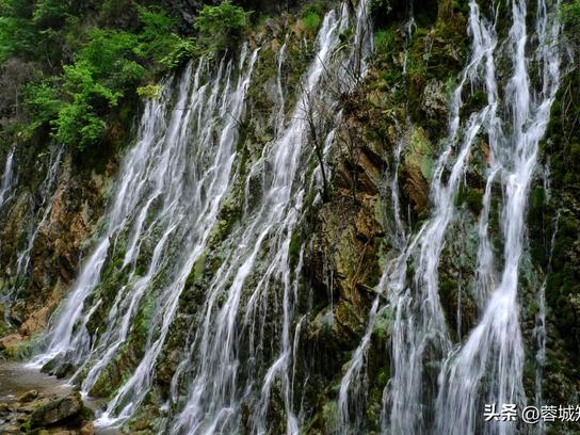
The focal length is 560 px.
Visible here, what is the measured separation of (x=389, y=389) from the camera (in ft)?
23.4

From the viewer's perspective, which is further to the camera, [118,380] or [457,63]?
[118,380]

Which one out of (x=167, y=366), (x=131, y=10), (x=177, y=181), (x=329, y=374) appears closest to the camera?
(x=329, y=374)

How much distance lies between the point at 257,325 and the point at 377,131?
12.5 ft

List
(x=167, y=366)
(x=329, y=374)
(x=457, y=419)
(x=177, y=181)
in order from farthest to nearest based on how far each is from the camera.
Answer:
(x=177, y=181) > (x=167, y=366) > (x=329, y=374) > (x=457, y=419)

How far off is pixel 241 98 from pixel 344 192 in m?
6.86

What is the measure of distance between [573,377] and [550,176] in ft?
8.33

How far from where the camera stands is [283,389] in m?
8.43

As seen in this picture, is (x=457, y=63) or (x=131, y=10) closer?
(x=457, y=63)

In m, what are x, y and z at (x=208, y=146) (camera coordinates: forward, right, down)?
(15.21, -2.20, -1.91)

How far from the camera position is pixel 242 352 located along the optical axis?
9.28 m

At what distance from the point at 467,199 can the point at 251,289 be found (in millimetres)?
3962

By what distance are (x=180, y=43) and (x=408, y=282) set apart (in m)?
13.1

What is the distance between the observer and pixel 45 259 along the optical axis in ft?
62.8

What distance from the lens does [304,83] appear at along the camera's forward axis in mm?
13272

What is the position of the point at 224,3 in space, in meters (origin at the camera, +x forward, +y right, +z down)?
(16.07, -1.87, -6.09)

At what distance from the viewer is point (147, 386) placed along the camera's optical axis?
1060 cm

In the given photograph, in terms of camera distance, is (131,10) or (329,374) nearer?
(329,374)

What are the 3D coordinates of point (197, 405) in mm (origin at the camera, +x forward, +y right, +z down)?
(9415, -1542, 3146)

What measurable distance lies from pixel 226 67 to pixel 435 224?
34.0ft

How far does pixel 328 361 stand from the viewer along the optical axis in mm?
8111

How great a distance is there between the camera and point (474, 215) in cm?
772

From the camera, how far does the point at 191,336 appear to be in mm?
10380
